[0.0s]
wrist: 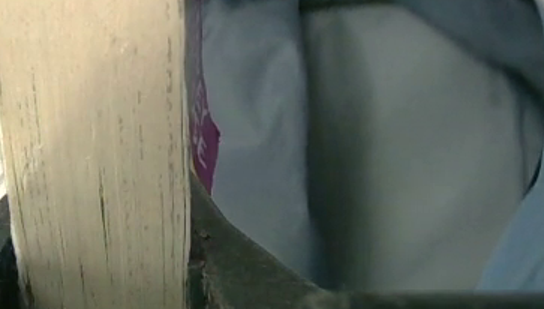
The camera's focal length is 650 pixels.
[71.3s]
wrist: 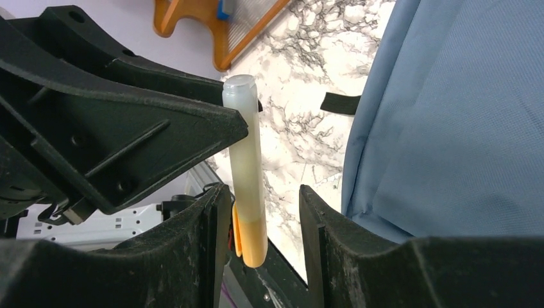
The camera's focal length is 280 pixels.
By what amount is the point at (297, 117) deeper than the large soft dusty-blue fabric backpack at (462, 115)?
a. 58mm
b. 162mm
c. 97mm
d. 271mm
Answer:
d
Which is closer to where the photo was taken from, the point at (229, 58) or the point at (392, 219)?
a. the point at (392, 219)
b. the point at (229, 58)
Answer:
a
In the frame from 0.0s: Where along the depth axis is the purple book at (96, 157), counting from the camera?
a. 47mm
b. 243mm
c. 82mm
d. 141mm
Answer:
c
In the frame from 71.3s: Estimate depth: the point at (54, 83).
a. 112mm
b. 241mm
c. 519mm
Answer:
a
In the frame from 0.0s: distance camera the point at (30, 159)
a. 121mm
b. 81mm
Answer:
b
